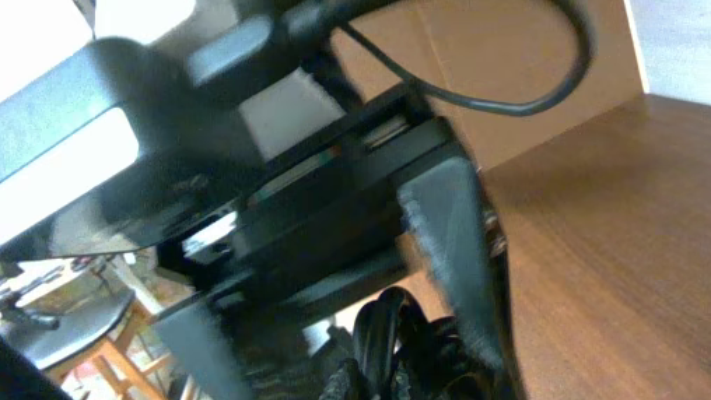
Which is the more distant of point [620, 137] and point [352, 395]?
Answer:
It's point [620, 137].
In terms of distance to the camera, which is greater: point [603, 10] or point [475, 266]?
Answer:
Point [603, 10], I'd say.
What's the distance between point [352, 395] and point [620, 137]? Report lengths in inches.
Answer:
Straight line: 38.2 inches.
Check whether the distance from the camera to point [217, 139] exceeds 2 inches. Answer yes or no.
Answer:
yes
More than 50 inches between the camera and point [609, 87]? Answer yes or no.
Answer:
no
